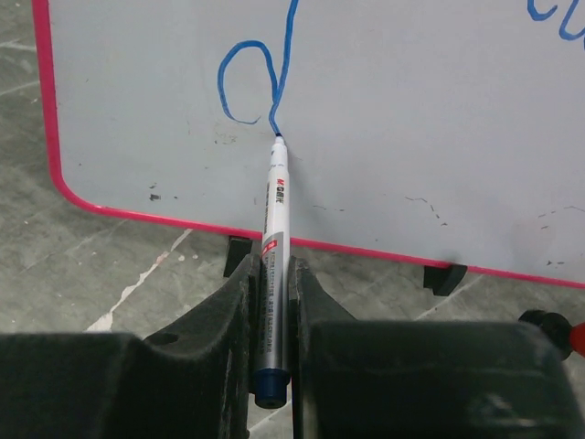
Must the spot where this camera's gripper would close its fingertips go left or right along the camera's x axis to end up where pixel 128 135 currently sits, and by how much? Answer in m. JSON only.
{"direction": "left", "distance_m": 0.077}

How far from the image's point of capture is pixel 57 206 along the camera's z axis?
23.9cm

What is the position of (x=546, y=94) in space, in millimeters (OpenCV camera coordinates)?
(130, -64, 200)

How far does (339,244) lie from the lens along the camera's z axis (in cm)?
26.5

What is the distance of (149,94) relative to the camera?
18.3cm

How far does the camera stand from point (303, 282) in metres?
0.116

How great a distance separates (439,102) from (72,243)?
223 millimetres

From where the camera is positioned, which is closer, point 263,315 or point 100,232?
point 263,315

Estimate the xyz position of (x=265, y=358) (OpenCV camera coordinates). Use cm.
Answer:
(-0.7, 3.7, 10.6)

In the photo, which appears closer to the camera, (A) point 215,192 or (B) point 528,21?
(B) point 528,21

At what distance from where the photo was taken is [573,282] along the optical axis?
0.323m

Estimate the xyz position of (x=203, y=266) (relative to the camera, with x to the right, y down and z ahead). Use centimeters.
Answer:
(-5.8, 3.1, 25.9)

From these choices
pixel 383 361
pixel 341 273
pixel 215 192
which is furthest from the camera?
pixel 341 273

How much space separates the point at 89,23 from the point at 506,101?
19.8cm

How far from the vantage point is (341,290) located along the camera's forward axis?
0.287 m

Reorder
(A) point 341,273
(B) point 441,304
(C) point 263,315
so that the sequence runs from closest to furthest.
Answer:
(C) point 263,315
(A) point 341,273
(B) point 441,304

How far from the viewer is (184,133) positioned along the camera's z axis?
198 mm

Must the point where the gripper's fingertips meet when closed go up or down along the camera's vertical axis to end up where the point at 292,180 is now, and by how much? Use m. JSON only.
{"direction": "up", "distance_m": 0.040}

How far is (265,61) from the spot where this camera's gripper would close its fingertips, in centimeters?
9.4

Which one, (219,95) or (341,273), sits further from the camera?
(341,273)

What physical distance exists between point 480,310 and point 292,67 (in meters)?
0.257

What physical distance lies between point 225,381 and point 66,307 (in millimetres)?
200

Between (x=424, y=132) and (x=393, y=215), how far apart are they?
2.39 inches

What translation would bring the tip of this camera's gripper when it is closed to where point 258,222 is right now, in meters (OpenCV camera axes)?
(-0.016, -0.016, 0.096)

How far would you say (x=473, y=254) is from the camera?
28.7cm

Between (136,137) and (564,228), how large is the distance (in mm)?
284

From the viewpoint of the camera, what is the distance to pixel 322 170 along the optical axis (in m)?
0.222
